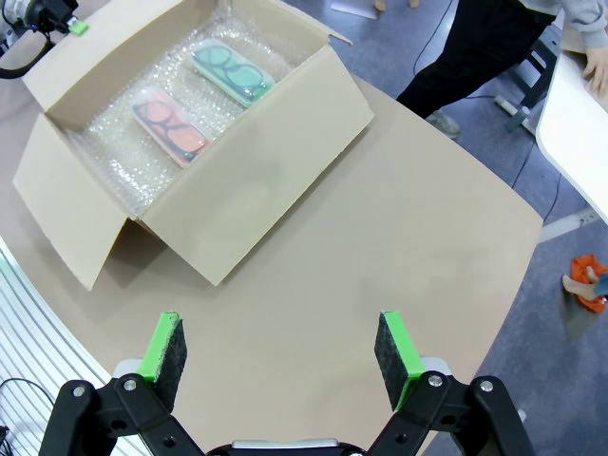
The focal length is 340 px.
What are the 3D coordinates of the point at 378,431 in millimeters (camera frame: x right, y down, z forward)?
(98, 261, 397)

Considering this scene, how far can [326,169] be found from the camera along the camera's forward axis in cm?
48.4

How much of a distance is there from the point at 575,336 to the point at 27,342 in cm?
215.9

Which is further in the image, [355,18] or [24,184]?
[355,18]

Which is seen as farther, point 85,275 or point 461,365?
point 461,365

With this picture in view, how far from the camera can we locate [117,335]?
1.335ft

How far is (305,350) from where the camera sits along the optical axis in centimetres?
42.2

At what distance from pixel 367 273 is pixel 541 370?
1.464 metres

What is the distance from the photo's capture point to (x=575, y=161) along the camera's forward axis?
1.820 ft

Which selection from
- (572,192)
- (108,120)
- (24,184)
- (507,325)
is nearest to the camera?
(24,184)

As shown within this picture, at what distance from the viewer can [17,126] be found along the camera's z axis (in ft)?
1.567

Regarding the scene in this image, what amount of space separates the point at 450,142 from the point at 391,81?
1.298m

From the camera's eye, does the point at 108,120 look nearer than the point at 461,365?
No

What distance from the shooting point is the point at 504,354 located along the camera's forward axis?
1.289m

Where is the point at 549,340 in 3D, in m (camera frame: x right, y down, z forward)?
(1.194, 0.514, 1.316)

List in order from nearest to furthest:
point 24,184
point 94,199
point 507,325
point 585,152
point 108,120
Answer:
1. point 94,199
2. point 24,184
3. point 108,120
4. point 585,152
5. point 507,325

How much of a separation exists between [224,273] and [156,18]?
1.351 feet

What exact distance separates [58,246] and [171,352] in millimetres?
377

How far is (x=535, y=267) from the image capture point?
1400 mm

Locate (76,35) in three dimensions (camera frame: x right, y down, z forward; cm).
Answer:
(-37.9, -33.1, 40.9)

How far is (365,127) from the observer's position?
0.508m

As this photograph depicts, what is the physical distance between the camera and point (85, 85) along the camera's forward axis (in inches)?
16.05

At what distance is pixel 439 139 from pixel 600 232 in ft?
6.038
